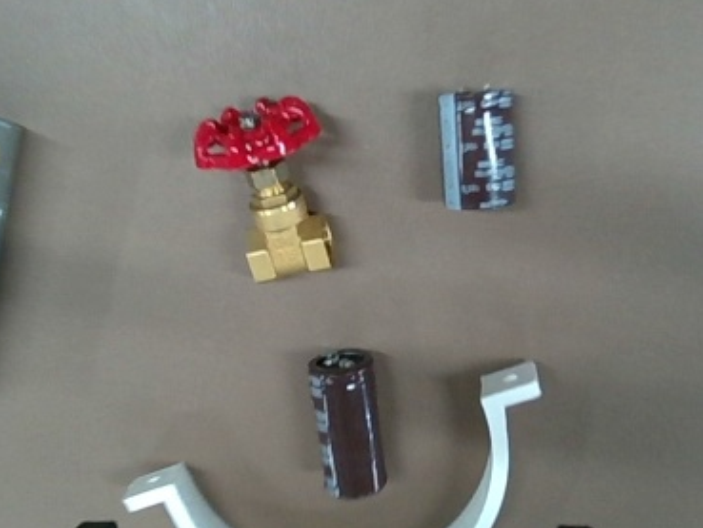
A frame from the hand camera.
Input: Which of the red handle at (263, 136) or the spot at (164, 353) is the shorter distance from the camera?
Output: The red handle at (263, 136) is nearer the lens.
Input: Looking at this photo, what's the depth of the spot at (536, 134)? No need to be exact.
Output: About 31 centimetres.
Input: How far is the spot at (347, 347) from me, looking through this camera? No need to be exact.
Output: Around 34 centimetres.
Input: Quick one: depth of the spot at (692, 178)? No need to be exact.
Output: I'd estimate 31 centimetres.
